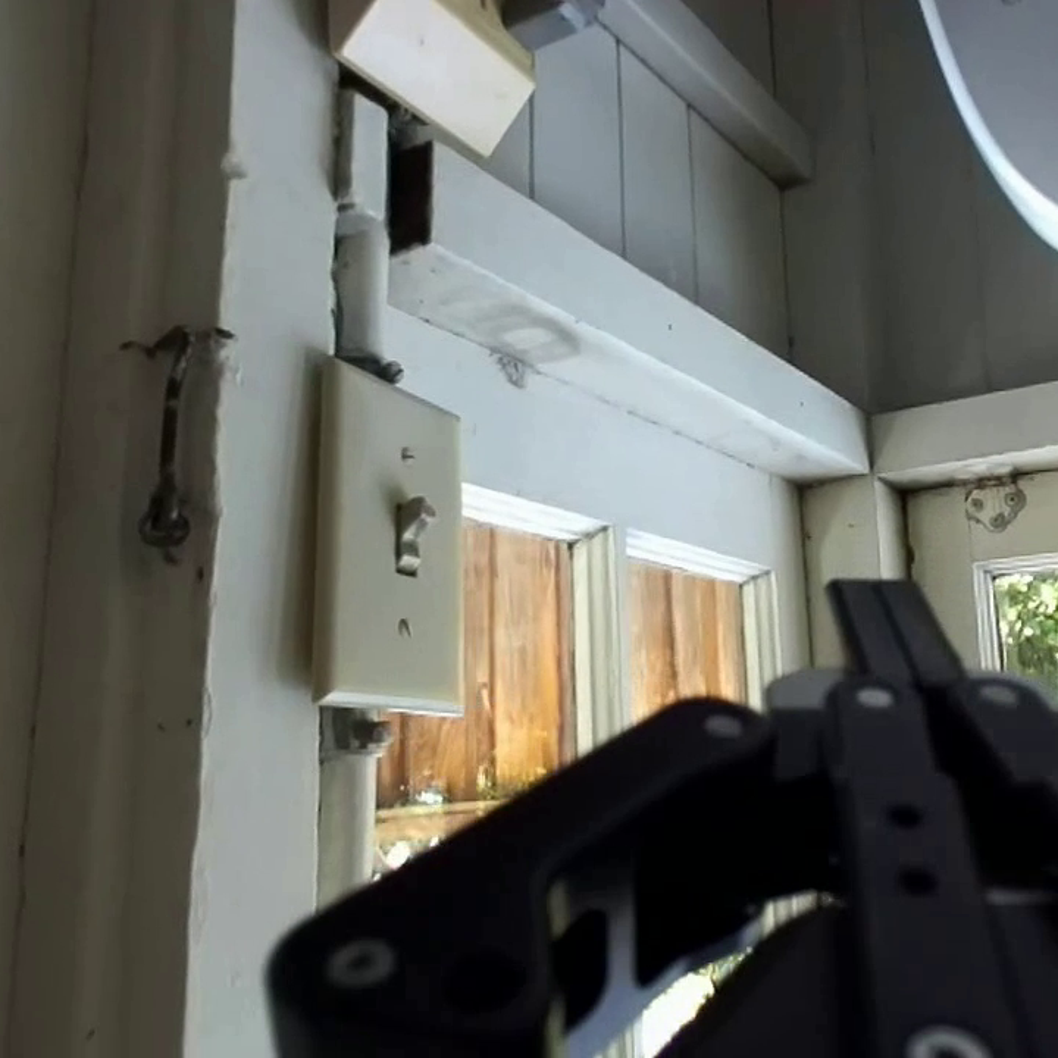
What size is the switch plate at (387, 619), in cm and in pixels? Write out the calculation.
Actual size ≈ 11.0 cm
Edge pixels: (387, 709), (395, 388)
Apparent size = √((395 − 387)² + (709 − 388)²) = 321 px
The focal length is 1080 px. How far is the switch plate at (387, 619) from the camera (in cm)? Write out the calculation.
Depth = focal length × actual size ÷ apparent size = 1080 × 11.0 ÷ 321 = 37.0 cm
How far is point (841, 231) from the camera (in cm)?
79.1
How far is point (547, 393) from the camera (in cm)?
53.4
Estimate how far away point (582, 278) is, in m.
0.48
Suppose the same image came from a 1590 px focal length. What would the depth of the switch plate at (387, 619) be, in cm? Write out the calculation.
Depth = focal length × actual size ÷ apparent size = 1590 × 11.0 ÷ 321 = 54.5 cm
